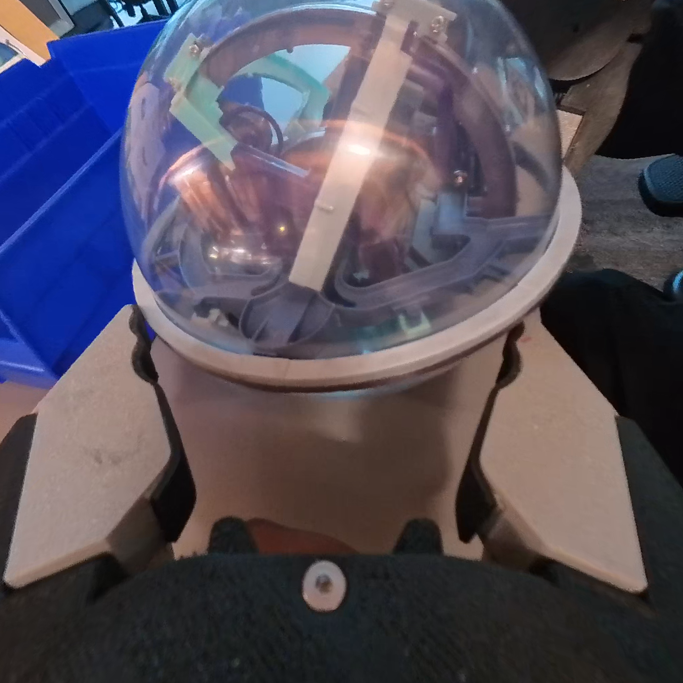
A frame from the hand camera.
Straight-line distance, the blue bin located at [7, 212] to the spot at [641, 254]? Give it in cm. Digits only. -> 145.4
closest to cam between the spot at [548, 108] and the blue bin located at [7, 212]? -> spot at [548, 108]
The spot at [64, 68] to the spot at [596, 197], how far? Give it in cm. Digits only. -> 150.5
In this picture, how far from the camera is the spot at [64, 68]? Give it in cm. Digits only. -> 33.3
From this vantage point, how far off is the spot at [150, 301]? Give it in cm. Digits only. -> 11.7
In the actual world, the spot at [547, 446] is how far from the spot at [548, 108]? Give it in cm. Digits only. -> 9.0
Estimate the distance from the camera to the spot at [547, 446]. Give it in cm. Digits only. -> 7.6
